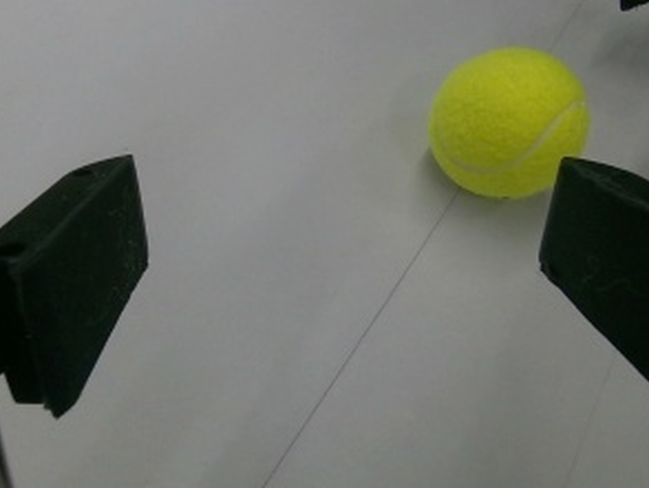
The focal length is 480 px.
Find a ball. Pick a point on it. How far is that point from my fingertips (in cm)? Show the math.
Where the fingertips would meet: pixel (334, 202), depth: about 10.8 cm
Ball: pixel (508, 122), depth: about 18.8 cm
Forward = object depth - fingertip depth = 18.8 - 10.8 = 8.0 cm
Right of the fingertips: about 7.2 cm
Down from the fingertips: about -3.5 cm
Distance = sqrt(forward^2 + right^2 + down^2) = sqrt(8.0^2 + 7.2^2 + (-3.5)^2) = 11.3 cm
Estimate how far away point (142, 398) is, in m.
0.18
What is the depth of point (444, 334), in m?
0.20
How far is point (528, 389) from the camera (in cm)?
19.5
